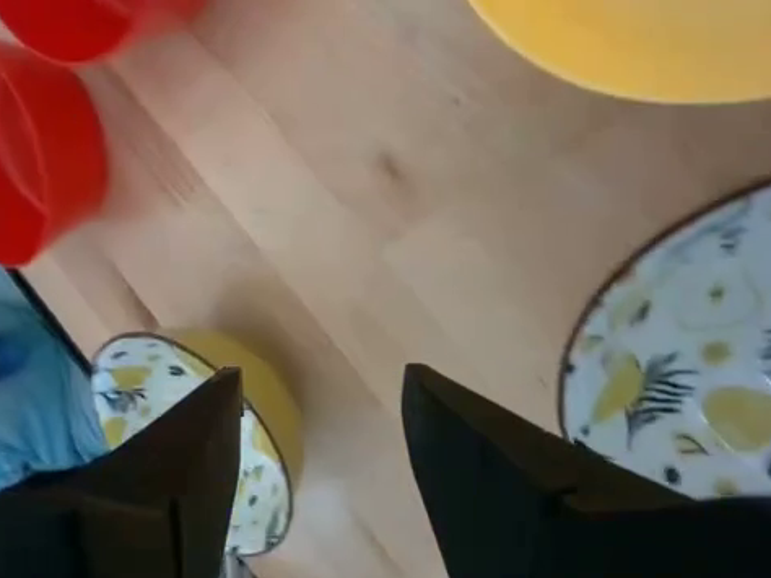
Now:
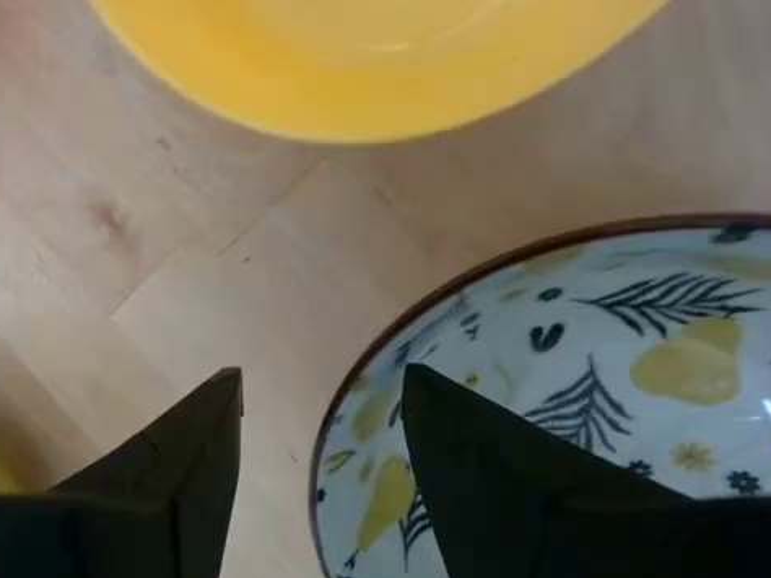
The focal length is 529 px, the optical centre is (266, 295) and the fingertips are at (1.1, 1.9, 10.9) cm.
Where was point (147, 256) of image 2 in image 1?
[423, 199]
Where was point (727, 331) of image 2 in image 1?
out of view
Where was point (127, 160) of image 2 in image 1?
[417, 116]
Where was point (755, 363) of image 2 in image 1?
out of view
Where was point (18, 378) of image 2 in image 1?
[286, 302]
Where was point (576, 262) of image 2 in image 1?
out of view
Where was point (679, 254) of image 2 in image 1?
out of view
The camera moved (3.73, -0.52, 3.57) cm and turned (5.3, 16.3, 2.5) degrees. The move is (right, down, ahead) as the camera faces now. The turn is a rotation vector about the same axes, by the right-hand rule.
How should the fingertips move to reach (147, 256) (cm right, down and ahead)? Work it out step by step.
Same point in image 1: (423, 199)
Lens distortion: small
With the camera's turn undone = (423, 199) rotated by (-5.3, -16.3, -2.5) degrees = (264, 249)
Parallax in x = 264 - 147 = 117 px
Pixels from centre = 264 - 266 = -2 px
Depth = (focal length · move right - pixels from centre · move ahead) / parallax = (529 · 3.73 - (-2) · 3.57) / 117 = (1973.17 - (-7.14)) / 117 = 1980.31 / 117 = 16.9 cm
Right of the camera = (x - centre x) · depth / focal length = (147 - 266) · 16.9 / 529 = -3.8 cm
Down from the camera = (y - centre y) · depth / focal length = (256 - 295) · 16.9 / 529 = -1.2 cm
From the fingertips = (right, down, depth) - fingertips = (-3.8, -1.2, 16.9) - (1.1, 1.9, 10.9) = (-4.9, -3.1, 6.0) cm
Between the fingers? no
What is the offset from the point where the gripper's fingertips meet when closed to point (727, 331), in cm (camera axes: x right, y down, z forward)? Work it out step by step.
Same point in image 1: out of view, so can't triangulate
Estimated depth ≈ 11.7 cm
Right of the camera = (x - centre x) · depth / focal length = (727 - 266) · 11.7 / 529 = 10.2 cm
Down from the camera = (y - centre y) · depth / focal length = (331 - 295) · 11.7 / 529 = 0.8 cm
From the fingertips = (right, down, depth) - fingertips = (10.2, 0.8, 11.7) - (1.1, 1.9, 10.9) = (9.1, -1.1, 0.8) cm
Between the fingers? no
